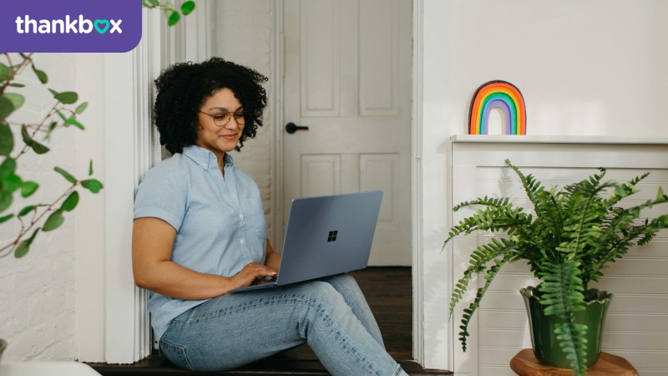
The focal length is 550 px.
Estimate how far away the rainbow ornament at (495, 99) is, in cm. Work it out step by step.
Endpoints: (469, 108), (526, 108)
Real size ≈ 18.0 cm
Apparent size = 526 − 469 = 57 px
Distance = focal length × real size ÷ apparent size = 550 × 18.0 ÷ 57 = 173.7 cm
